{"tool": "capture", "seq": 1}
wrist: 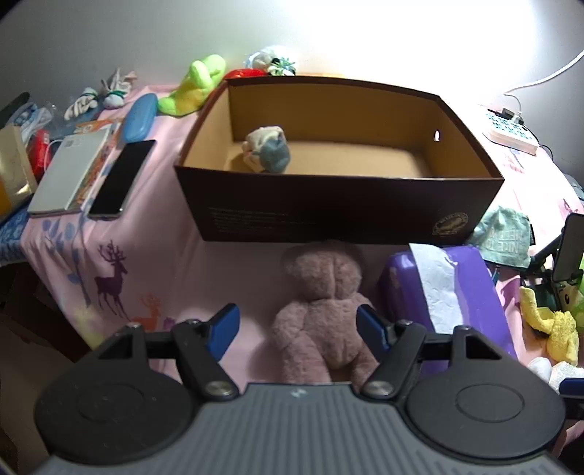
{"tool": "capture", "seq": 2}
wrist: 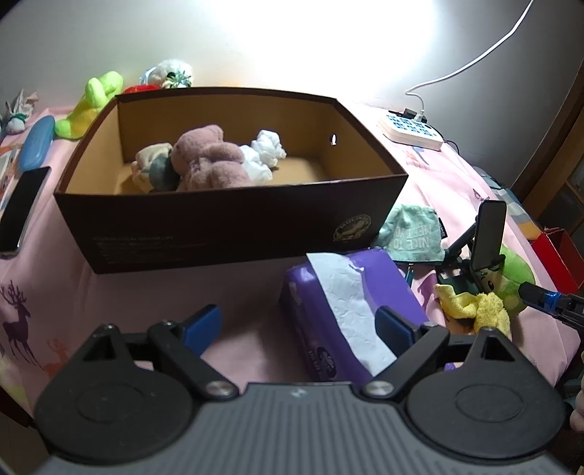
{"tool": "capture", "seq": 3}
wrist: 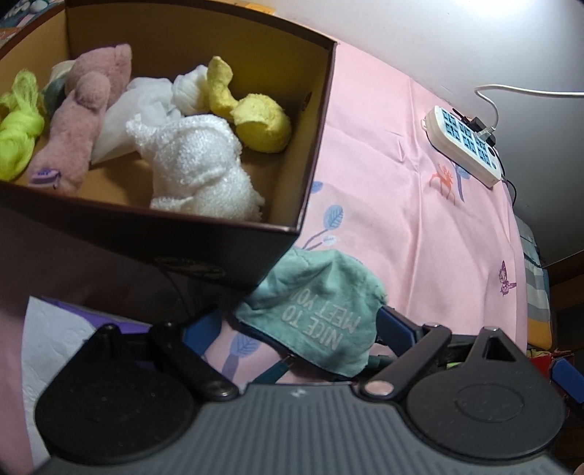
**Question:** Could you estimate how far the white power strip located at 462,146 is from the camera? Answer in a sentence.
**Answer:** Along the camera's viewing axis, the white power strip located at 462,146 is 14.3 inches out.

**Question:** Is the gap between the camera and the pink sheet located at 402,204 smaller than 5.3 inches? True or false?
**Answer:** False

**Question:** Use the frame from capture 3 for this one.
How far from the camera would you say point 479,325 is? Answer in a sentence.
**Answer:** From the look of it, point 479,325 is 10.3 inches from the camera.

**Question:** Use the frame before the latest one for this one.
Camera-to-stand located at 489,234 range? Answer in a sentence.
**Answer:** The stand located at 489,234 appears at a camera distance of 10.4 inches.

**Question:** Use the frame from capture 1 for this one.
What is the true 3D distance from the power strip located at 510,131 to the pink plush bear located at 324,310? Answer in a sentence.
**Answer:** The power strip located at 510,131 and the pink plush bear located at 324,310 are 24.3 inches apart.

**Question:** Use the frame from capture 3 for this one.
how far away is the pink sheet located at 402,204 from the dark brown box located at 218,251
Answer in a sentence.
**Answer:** As the crow flies, the dark brown box located at 218,251 to the pink sheet located at 402,204 is 9.3 inches.

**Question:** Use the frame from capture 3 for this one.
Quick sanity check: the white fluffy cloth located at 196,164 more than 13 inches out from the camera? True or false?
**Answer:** False

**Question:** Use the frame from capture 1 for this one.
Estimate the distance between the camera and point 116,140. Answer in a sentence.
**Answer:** The distance between the lens and point 116,140 is 16.8 inches.

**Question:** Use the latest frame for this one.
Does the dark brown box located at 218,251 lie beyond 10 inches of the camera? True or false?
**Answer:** False

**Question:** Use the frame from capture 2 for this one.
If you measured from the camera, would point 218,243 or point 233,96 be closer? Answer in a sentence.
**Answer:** Between point 233,96 and point 218,243, the nearer to the camera turns out to be point 218,243.

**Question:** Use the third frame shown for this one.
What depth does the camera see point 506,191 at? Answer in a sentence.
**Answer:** From where the picture was taken, point 506,191 is about 17.5 inches away.

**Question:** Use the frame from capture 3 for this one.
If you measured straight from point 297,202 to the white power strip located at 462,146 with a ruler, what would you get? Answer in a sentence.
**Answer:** Measured point to point, point 297,202 and the white power strip located at 462,146 are 15.1 inches apart.

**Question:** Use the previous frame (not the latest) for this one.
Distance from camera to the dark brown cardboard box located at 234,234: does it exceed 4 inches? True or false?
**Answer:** True

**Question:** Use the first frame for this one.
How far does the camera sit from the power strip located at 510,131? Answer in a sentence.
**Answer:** The depth of the power strip located at 510,131 is 17.9 inches.

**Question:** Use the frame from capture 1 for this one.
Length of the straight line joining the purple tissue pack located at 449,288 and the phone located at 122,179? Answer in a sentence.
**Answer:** The 3D distance between the purple tissue pack located at 449,288 and the phone located at 122,179 comes to 18.4 inches.

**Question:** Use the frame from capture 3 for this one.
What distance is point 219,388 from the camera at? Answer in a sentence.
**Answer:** The picture puts point 219,388 at a depth of 2.4 inches.

